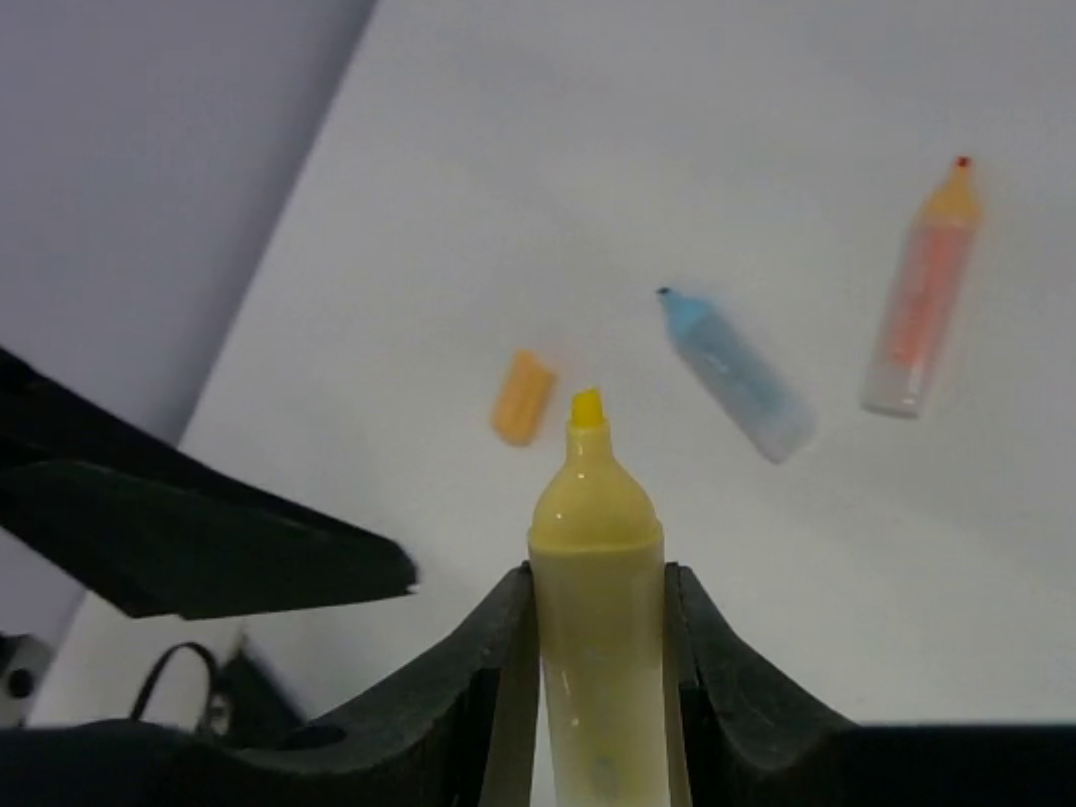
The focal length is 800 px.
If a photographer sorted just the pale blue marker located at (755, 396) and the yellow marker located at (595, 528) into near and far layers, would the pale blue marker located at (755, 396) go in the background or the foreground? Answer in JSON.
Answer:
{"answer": "the background"}
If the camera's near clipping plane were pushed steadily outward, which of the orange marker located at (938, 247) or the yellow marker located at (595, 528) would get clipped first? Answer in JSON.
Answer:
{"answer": "the yellow marker"}
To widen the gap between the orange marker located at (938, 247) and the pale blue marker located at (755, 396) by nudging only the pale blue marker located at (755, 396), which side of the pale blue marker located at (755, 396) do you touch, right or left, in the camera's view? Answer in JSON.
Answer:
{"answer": "right"}
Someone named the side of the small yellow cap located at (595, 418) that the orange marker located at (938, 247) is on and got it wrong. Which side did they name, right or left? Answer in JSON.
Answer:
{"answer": "left"}
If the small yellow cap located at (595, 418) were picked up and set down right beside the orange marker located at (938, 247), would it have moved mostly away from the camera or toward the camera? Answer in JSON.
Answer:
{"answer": "away from the camera"}
